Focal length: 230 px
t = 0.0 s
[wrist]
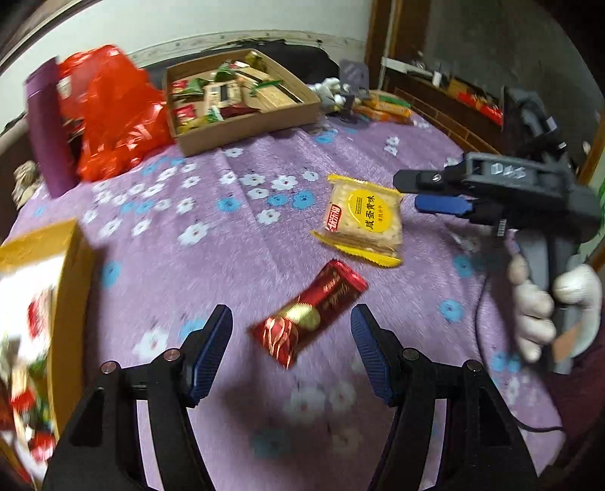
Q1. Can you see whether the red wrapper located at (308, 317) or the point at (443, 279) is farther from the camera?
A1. the point at (443, 279)

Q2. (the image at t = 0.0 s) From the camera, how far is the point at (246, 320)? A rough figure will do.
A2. 15cm

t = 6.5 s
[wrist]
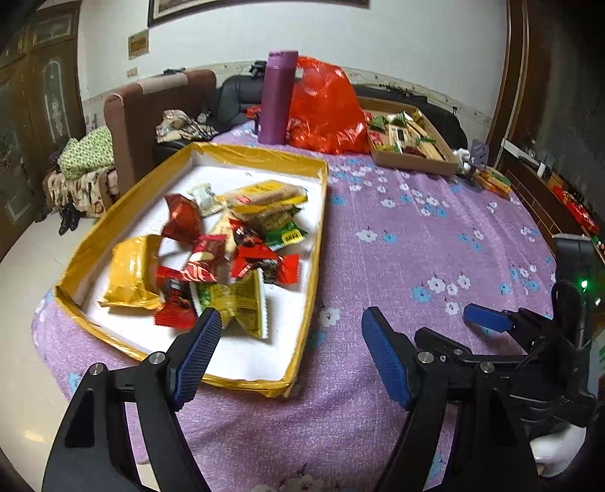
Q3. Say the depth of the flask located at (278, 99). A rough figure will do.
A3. 41cm

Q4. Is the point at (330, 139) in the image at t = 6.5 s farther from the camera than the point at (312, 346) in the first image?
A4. yes

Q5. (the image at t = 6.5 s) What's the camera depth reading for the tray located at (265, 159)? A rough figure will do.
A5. 35cm

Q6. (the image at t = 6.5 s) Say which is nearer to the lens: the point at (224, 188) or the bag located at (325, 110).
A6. the point at (224, 188)

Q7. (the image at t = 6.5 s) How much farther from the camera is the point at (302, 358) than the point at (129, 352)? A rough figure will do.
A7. 5cm

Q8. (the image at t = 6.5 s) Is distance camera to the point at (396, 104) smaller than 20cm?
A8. no

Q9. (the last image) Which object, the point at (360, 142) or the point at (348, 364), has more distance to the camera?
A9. the point at (360, 142)

